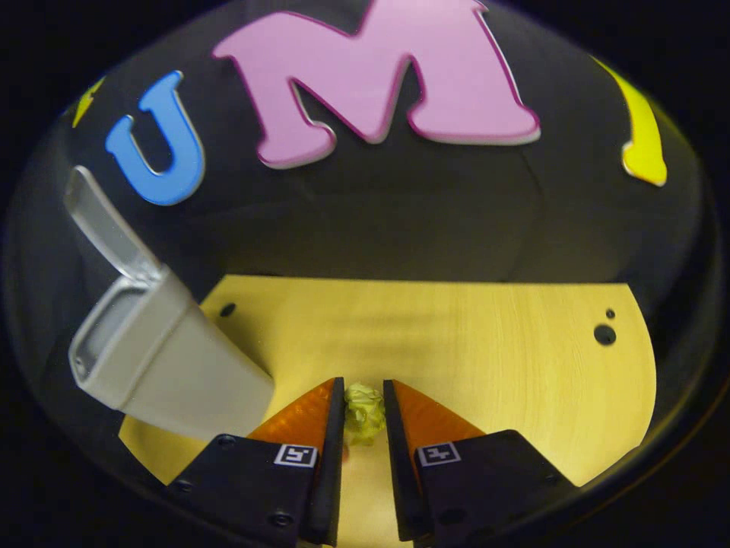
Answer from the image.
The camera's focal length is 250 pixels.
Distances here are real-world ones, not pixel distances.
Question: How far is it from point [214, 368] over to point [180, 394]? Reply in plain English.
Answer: The actual distance between point [214, 368] and point [180, 394] is close to 6 centimetres.

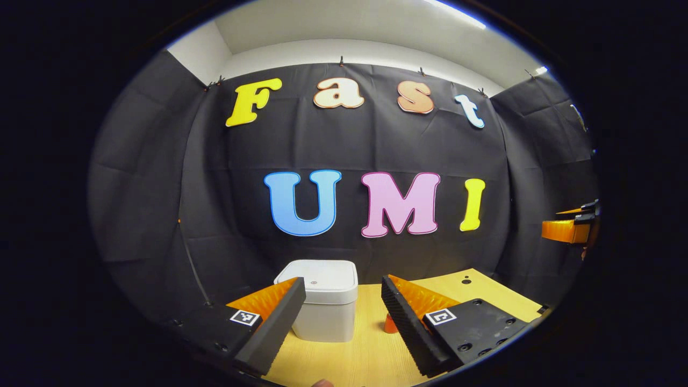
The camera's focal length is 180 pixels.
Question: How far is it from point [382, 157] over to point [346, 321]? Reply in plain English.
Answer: The actual distance between point [382, 157] and point [346, 321] is close to 70 centimetres.

